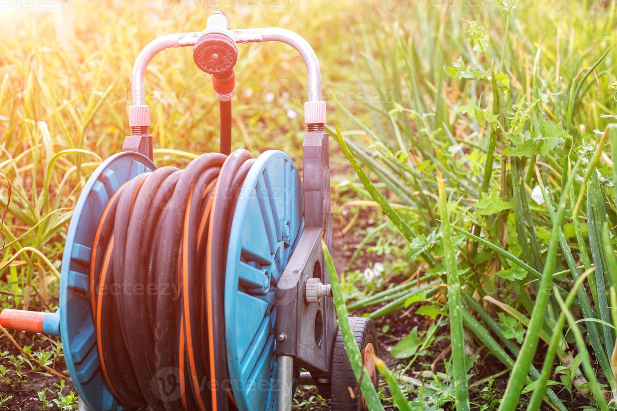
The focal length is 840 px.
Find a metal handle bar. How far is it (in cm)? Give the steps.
Position in the image: (238, 38)
Endpoints: (136, 60), (314, 53)
Apparent size = √((314 - 136)² + (60 - 53)²) = 178 px
True size ≈ 32.0 cm
Depth = focal length × true size / apparent size = 840 × 32.0 / 178 = 151.0 cm
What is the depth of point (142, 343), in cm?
127.6
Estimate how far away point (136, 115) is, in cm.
156.2
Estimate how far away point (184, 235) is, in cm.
126.1
